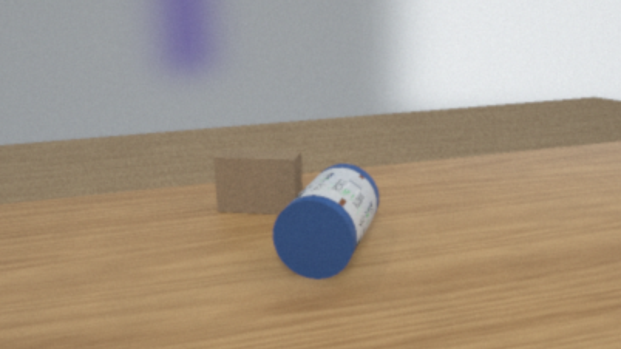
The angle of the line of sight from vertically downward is 75°.
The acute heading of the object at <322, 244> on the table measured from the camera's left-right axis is 74°.
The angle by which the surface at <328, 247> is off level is 90°.
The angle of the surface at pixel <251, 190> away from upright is 0°.
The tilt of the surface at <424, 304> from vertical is 90°.
